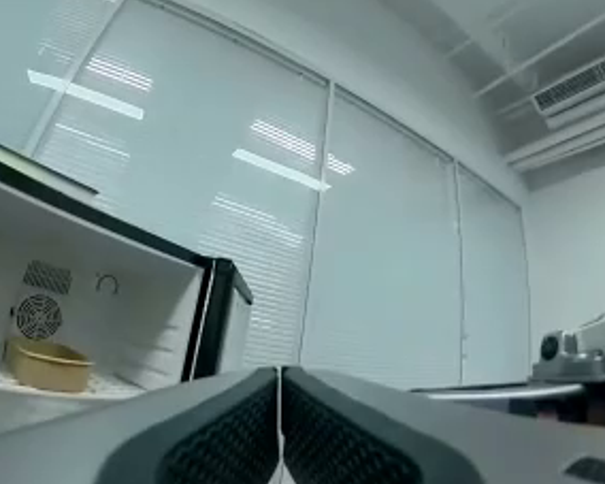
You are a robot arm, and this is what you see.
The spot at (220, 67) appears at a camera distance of 124 centimetres.
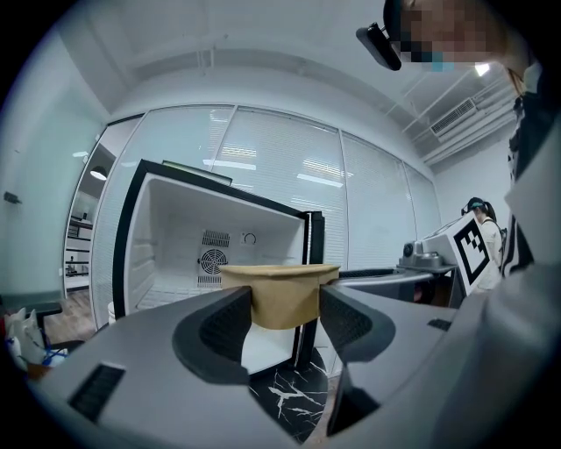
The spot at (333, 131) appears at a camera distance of 118 centimetres.
